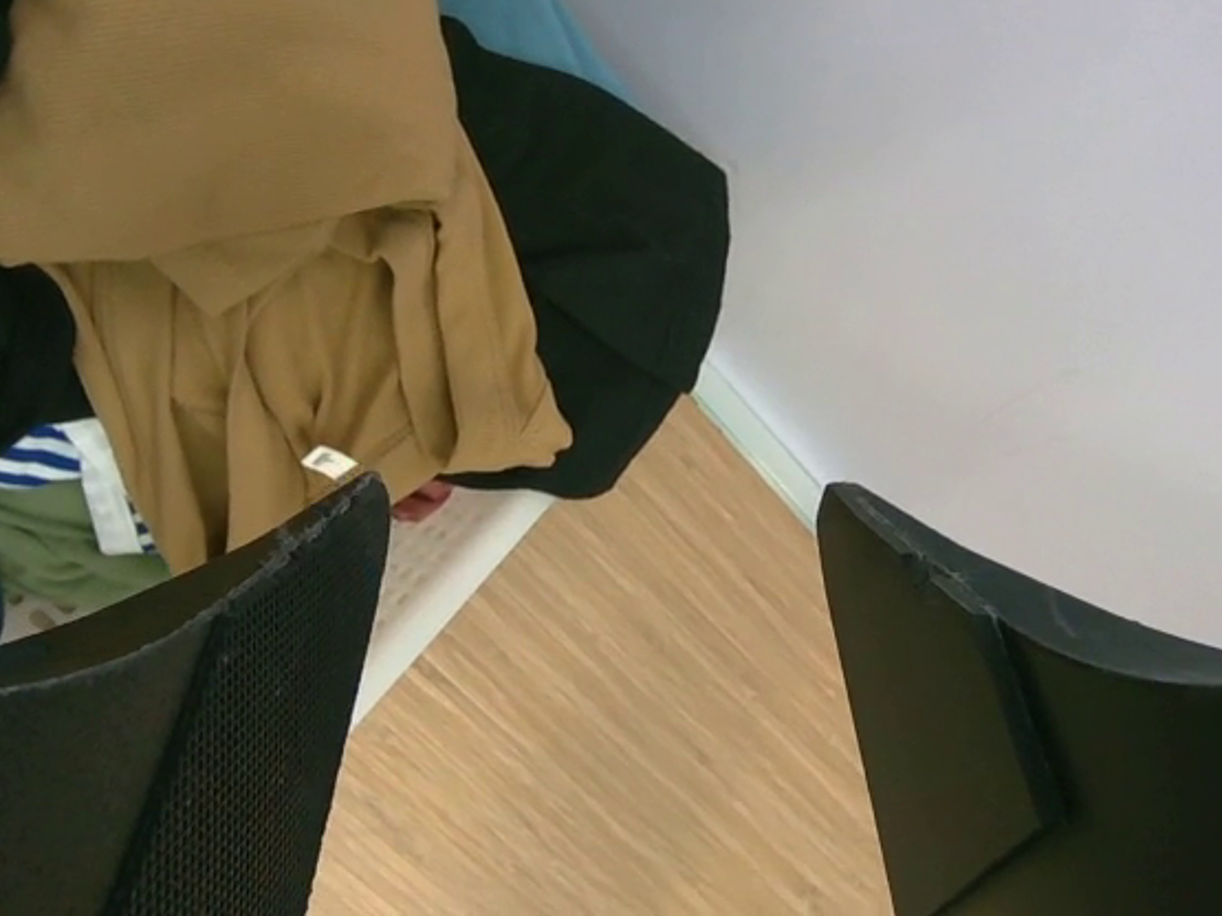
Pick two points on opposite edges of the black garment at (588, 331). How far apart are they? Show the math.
True span ≈ 17.2 cm
Edge pixels: (585, 82), (591, 494)
Span in the image = √((591 - 585)² + (494 - 82)²) = 412 px
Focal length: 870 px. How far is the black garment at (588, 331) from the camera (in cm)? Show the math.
Depth = focal length × true span / span in the image = 870 × 17.2 / 412 = 36.3 cm
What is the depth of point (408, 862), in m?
0.39
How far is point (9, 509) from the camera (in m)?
0.31
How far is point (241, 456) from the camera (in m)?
0.30
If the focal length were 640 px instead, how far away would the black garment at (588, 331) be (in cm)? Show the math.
Depth = focal length × true span / span in the image = 640 × 17.2 / 412 = 26.7 cm
